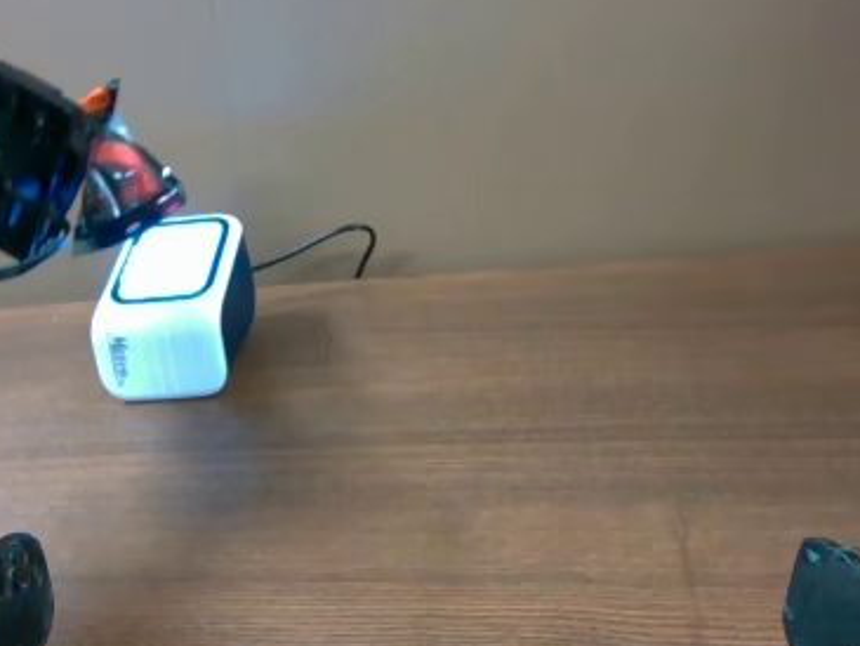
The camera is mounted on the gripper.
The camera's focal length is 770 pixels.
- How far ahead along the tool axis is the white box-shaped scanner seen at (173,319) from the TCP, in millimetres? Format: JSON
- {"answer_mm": 363}
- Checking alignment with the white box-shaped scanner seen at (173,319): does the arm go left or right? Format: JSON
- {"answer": "left"}
